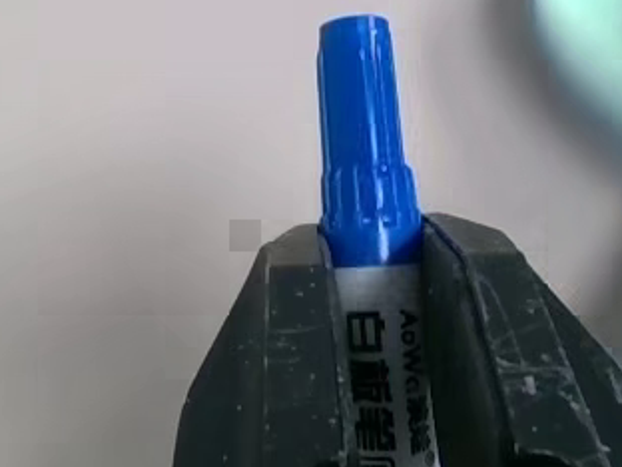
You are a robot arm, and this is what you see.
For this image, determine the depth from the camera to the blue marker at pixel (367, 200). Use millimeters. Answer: 99 mm from the camera.
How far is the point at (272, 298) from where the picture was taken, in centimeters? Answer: Depth: 7.8 cm.
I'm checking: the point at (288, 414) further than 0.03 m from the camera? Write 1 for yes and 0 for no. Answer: 1
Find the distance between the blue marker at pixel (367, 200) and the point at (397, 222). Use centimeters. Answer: Best guess: 0.5 cm.
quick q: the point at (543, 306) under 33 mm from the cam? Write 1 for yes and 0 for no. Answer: 0
